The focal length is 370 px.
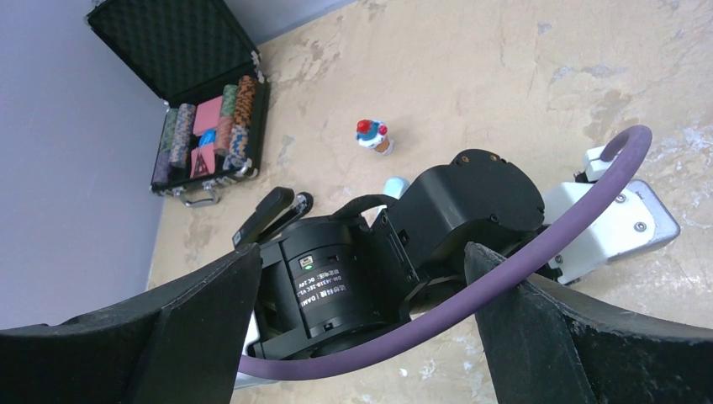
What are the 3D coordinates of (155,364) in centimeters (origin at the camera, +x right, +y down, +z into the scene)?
(-4.3, 3.3, 7.5)

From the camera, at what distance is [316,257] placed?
207mm

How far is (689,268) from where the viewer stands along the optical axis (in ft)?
1.045

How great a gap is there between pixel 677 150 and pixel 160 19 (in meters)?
0.795

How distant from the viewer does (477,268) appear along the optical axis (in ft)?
0.425

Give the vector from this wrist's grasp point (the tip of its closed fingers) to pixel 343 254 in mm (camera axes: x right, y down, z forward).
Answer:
(-10, 1, 64)

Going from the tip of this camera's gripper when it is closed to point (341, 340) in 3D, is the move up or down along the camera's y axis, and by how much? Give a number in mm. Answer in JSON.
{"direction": "down", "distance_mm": 45}

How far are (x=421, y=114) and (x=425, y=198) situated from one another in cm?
35.1

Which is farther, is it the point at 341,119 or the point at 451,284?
the point at 341,119

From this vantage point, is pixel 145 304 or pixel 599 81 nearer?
pixel 145 304

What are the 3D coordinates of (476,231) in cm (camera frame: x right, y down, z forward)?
(5.4, 1.2, 17.4)

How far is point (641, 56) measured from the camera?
381 millimetres

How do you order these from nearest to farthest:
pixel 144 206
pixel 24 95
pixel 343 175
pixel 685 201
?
1. pixel 685 201
2. pixel 343 175
3. pixel 24 95
4. pixel 144 206

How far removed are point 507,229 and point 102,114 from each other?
2.823 feet

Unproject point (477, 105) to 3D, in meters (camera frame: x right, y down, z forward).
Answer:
(0.146, -0.130, 0.467)

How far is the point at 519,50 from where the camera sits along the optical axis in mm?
457

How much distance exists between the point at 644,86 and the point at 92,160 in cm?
90.6

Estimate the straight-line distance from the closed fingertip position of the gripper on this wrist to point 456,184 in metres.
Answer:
0.067

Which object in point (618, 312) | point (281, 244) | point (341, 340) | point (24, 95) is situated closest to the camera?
point (618, 312)

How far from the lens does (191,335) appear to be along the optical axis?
0.090m

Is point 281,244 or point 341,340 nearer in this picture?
point 341,340

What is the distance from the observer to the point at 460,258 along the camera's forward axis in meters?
0.195

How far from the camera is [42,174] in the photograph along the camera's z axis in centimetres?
65.4

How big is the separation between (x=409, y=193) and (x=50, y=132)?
2.557 ft

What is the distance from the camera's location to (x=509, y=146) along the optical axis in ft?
1.416

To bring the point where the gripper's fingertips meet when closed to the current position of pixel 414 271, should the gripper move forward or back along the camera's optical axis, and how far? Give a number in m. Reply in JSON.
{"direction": "forward", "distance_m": 0.049}

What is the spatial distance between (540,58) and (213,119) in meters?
0.588
